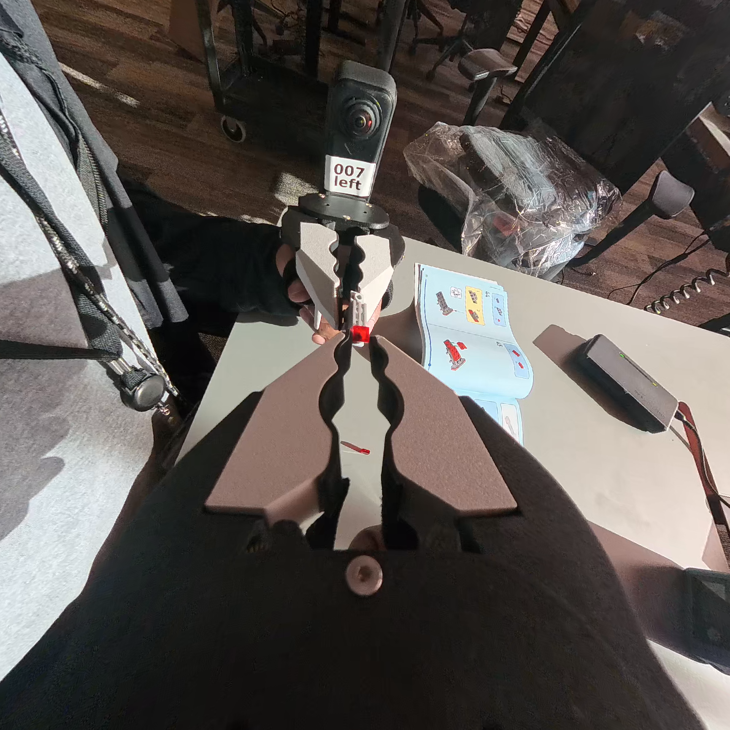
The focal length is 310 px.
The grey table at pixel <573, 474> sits 34 centimetres from the camera.
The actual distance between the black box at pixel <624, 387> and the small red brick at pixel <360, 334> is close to 40 centimetres.
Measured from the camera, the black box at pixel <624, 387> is 38 centimetres away.
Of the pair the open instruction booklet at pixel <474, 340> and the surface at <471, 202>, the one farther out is the surface at <471, 202>.
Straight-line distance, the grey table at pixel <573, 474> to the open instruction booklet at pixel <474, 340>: 18 centimetres.
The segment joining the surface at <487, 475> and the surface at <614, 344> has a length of 46 centimetres.
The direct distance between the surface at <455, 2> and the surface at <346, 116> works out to 331 centimetres.
